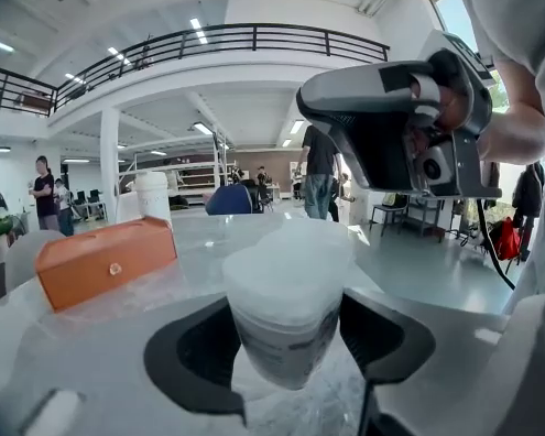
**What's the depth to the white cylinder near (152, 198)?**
0.39 m

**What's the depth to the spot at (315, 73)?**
1.96 m

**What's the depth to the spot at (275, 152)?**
5.56 m

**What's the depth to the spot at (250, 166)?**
5.81 m

